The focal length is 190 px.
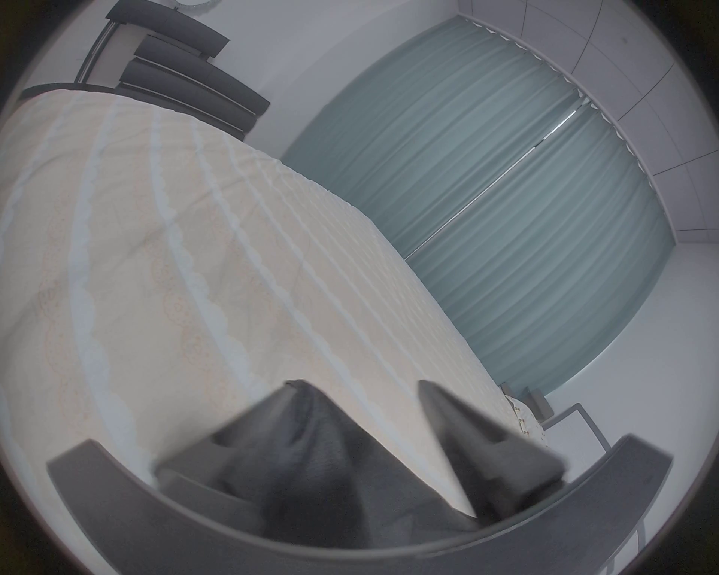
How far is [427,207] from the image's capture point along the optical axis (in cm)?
133.0

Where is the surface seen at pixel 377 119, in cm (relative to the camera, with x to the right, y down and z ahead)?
(16.1, -144.5, 134.5)

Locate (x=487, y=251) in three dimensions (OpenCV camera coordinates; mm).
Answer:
(910, -256, 1215)

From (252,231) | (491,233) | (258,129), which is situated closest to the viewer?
(252,231)

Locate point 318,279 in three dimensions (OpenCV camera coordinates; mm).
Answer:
(-52, -10, 251)

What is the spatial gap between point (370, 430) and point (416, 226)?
1.43m

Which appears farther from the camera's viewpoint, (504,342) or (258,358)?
(504,342)

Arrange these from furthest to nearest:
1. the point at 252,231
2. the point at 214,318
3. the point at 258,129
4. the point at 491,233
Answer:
the point at 258,129 > the point at 491,233 > the point at 252,231 > the point at 214,318

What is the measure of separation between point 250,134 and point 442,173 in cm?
170.5

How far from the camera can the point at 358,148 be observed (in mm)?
1452

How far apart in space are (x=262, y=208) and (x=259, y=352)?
0.706 ft

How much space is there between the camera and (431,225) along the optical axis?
1.34 metres

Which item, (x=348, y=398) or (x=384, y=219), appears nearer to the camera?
(x=348, y=398)

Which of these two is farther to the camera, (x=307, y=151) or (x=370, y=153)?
(x=307, y=151)

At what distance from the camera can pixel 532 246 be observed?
1.08m

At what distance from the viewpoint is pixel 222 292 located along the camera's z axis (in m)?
0.13

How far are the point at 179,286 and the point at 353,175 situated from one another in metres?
1.69

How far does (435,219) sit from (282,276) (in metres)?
1.38

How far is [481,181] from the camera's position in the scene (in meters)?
1.15

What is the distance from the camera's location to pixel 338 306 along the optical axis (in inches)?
9.63

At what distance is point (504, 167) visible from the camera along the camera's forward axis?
1066mm

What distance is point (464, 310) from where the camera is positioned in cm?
132.7

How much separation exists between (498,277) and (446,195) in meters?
0.70
